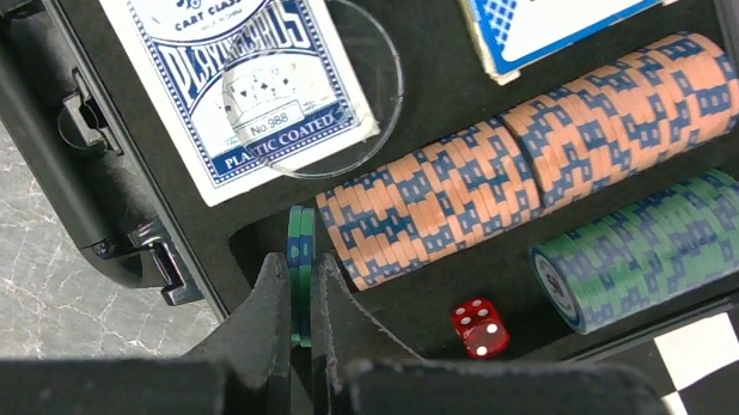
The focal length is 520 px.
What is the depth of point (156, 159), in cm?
18.3
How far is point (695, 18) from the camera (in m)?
0.173
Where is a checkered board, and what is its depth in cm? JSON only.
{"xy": [728, 367], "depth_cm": 26.1}
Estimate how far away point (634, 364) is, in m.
0.259
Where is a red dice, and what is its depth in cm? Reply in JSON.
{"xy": [478, 325], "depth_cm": 20.6}
